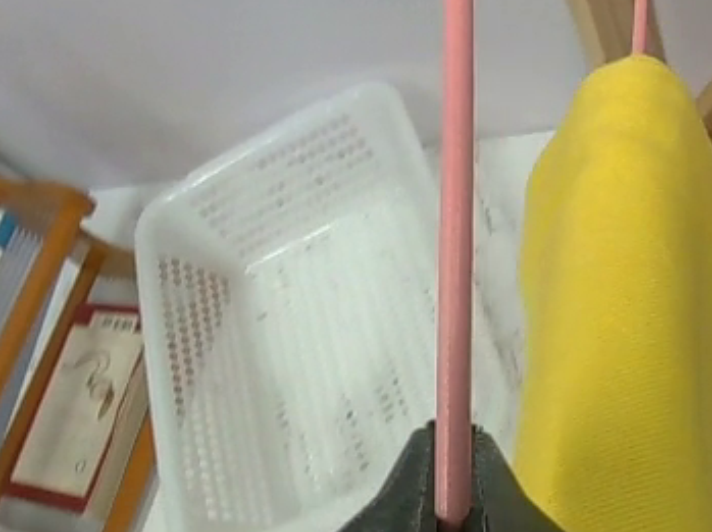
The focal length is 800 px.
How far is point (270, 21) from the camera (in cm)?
63.0
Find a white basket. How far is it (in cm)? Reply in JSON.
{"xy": [288, 261], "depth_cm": 75.8}
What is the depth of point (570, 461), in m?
0.175
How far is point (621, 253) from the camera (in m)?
0.198
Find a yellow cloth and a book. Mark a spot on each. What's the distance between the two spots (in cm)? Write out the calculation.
Yellow cloth: pixel (651, 435), depth ≈ 17.5 cm
Book: pixel (70, 465), depth ≈ 71.0 cm
Gap across the image ≈ 40.5 cm
Depth gap = 71.0 − 17.5 = 53.5 cm
Total distance = √(gap across the image² + depth gap²) = √(40.5² + 53.5²) = 67.1 cm
